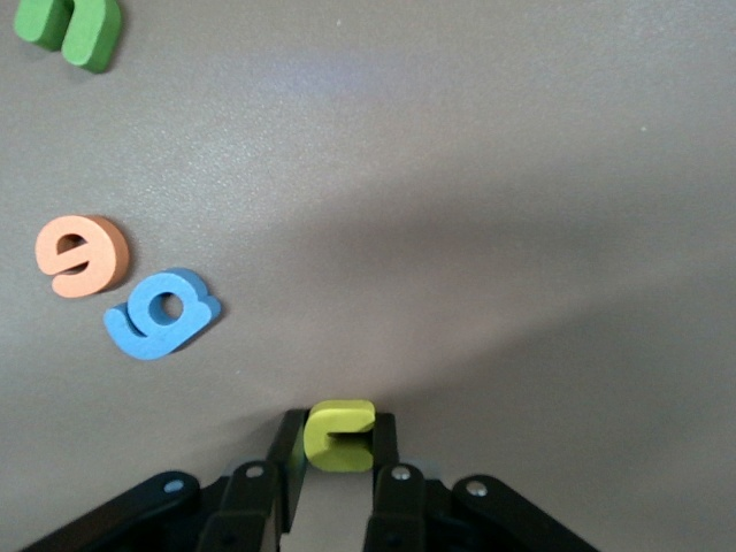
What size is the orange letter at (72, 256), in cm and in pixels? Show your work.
True size ≈ 2.8 cm
Endpoints: (40, 267), (124, 239)
Apparent size = √((124 - 40)² + (267 - 239)²) = 89 px
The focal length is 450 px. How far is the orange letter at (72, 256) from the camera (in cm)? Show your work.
Depth = focal length · true size / apparent size = 450 · 2.8 / 89 = 14.2 cm
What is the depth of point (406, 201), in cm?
14.5
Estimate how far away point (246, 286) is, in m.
0.150
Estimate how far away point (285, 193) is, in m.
0.145
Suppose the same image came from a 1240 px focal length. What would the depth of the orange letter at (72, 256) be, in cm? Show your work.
Depth = focal length · true size / apparent size = 1240 · 2.8 / 89 = 39.0 cm
